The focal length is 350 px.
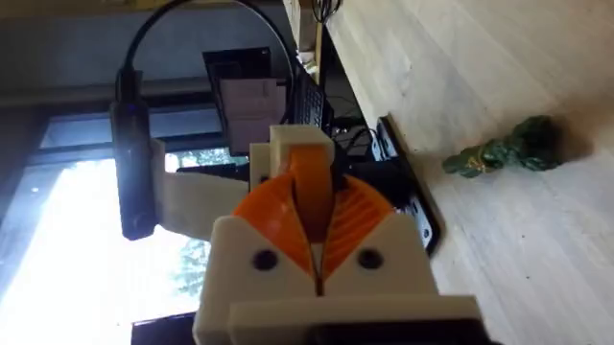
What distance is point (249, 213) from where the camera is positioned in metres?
0.156

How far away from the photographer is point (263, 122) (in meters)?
1.313

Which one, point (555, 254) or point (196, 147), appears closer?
point (555, 254)

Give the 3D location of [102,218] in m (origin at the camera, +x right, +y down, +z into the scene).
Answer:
(-1.762, 0.432, 2.958)

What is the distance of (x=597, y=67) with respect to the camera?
196 mm

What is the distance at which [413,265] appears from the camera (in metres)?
0.129

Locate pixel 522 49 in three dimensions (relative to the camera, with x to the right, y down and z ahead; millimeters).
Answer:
(149, -84, 247)

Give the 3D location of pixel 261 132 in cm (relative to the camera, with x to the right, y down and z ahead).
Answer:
(-19.2, -13.5, 134.7)

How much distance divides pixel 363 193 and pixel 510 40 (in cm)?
18.3

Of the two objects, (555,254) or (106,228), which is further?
(106,228)

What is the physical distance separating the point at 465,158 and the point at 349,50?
443 mm

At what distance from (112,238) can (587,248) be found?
325.7cm

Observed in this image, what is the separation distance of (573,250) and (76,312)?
3.042m

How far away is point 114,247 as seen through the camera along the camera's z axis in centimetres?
282.6

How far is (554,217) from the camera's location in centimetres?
23.3

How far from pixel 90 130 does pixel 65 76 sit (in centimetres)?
54.3

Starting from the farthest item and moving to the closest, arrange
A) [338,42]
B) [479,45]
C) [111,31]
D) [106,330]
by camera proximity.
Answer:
[111,31] → [106,330] → [338,42] → [479,45]

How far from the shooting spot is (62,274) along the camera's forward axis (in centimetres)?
260.6

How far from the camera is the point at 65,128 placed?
10.961ft

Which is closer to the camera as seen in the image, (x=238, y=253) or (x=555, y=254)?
(x=238, y=253)

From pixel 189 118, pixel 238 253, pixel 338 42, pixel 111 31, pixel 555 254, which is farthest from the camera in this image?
pixel 189 118

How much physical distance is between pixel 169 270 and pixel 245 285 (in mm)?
3012

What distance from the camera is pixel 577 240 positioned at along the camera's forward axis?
21.8 cm
